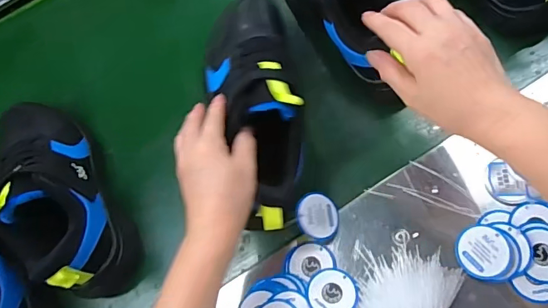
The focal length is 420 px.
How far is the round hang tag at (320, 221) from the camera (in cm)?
44.6
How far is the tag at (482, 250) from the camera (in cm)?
40.4
